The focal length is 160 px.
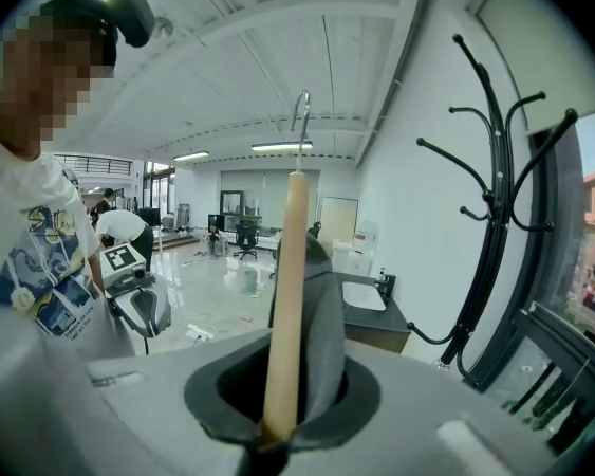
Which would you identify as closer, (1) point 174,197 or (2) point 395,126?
(2) point 395,126

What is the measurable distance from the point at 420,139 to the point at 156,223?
4681 millimetres

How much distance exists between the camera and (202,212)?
473.8 cm

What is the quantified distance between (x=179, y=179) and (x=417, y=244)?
659.6cm

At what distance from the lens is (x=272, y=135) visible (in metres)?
2.926

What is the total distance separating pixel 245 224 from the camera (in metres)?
3.535

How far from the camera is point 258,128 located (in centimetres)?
260.0

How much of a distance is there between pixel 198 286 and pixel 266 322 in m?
1.365

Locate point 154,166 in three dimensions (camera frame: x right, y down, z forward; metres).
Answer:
(-5.071, -2.659, 4.297)

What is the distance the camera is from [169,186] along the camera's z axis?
4.540 m

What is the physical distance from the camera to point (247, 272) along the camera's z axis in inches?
94.28

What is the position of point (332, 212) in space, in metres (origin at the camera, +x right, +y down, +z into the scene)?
(0.835, -0.623, 3.778)

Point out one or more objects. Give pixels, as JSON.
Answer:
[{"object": "hanger", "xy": [287, 295]}, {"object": "black coat rack", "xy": [494, 211]}]

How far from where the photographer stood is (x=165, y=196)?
455.6 cm

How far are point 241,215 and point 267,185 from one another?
47.33 inches

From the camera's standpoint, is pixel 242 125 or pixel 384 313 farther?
pixel 242 125

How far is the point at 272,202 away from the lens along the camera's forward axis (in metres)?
4.481

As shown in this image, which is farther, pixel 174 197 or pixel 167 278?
pixel 174 197
